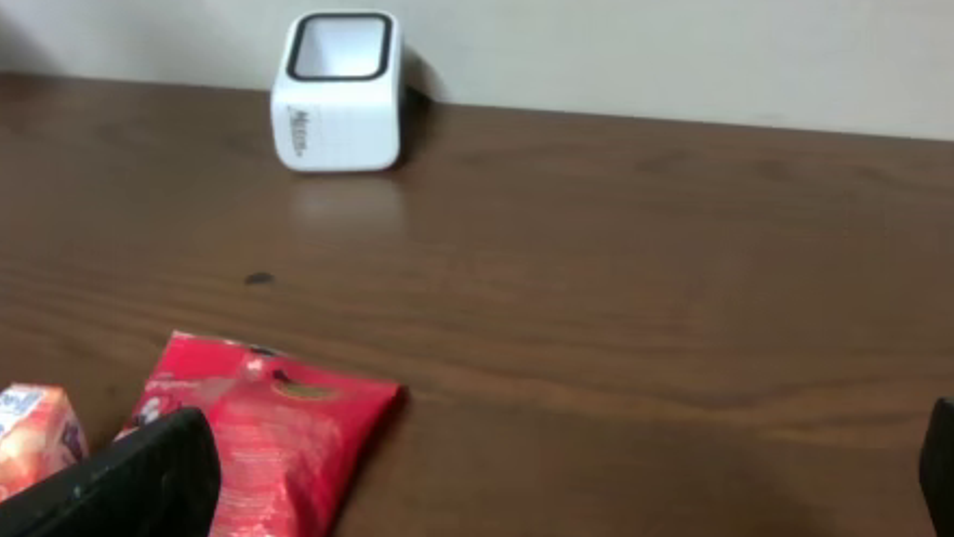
Q: Moving straight at a fixed speed, which of the white barcode scanner or the red packet at (x=293, y=412) would take the camera fewer seconds to touch? Answer in JSON.
A: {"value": "the red packet"}
Q: If a second camera were placed far out along the first camera's view direction, facing back at it, which object would it see as closer, the red packet at (x=293, y=412) or the white barcode scanner? Answer in JSON.
A: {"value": "the white barcode scanner"}
